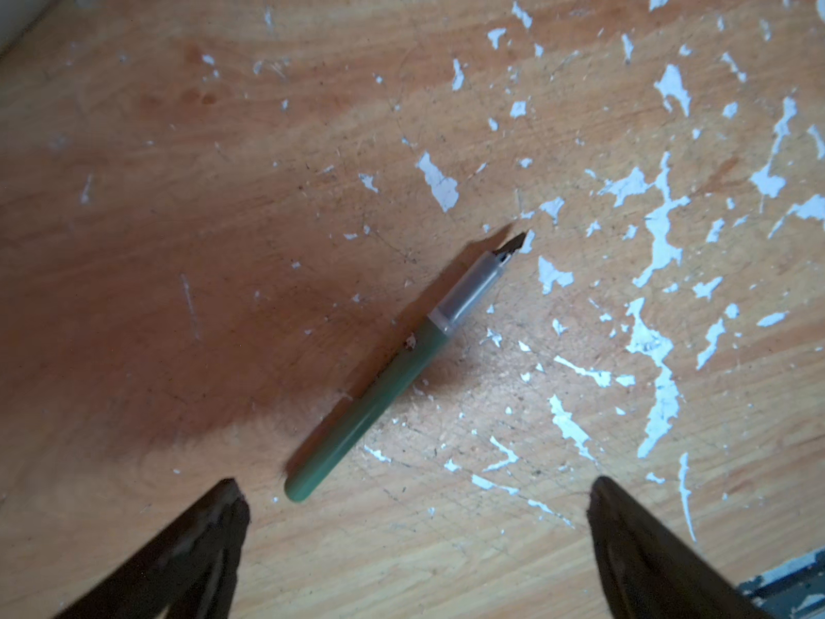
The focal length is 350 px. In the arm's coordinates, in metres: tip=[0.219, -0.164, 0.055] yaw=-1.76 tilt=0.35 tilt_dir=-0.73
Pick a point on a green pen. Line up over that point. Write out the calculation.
Green pen: pixel (380, 386)
Where the gripper would land: (390, 419)
Offset right in the image ≈ -0.004 m
Offset up in the image ≈ 0.017 m
Image right, in the arm's axes = (cos(yaw), sin(yaw)) = (cos(-1.76), sin(-1.76)) = (-0.188, -0.982)
Image up, in the arm's axes = (-sin(yaw), cos(yaw)) = (0.982, -0.188)
Move = offset right · image right + offset up · image up = -0.004 · (-0.188, -0.982) + 0.017 · (0.982, -0.188) = (0.017, 0.001) m
Target = tip + move = (0.219, -0.164) + (0.017, 0.001) = (0.236, -0.163) m
Distance to move = √(0.017² + 0.001²) = 0.017 m
Lined up before moving (within 0.02 m)? 0.017 < 0.02, so yes
